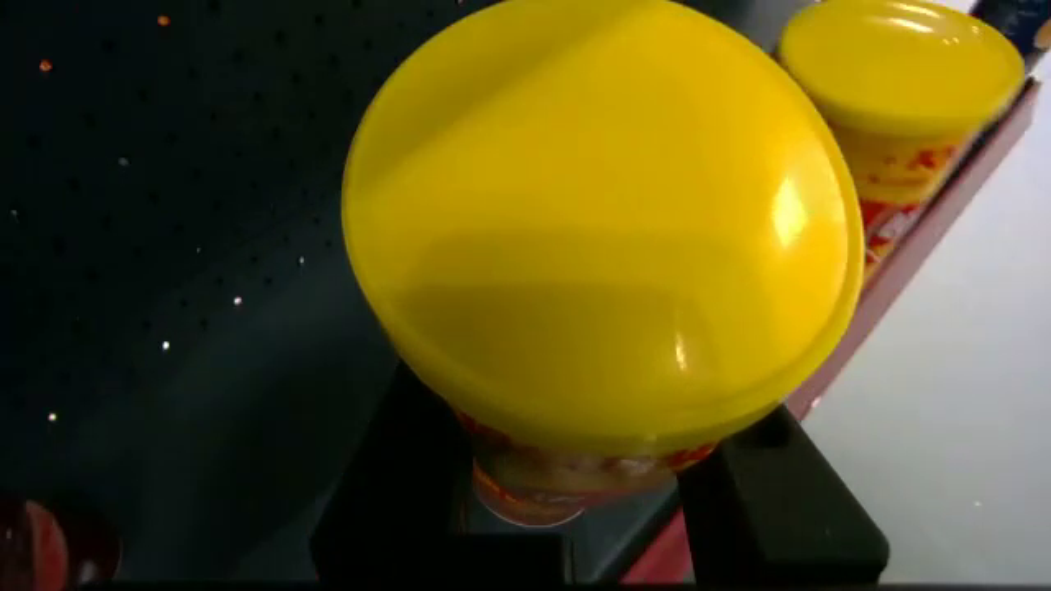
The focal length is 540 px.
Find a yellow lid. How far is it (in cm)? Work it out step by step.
Position in the image: (603, 222)
Edge pixels: (344, 227), (859, 227)
Span in the image = 859 - 344 = 515 px
Real span ≈ 6.3 cm
Depth = focal length × real span / span in the image = 540 × 6.3 / 515 = 6.6 cm
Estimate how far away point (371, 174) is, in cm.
6.4
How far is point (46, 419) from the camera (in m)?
0.316
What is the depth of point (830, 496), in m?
0.071
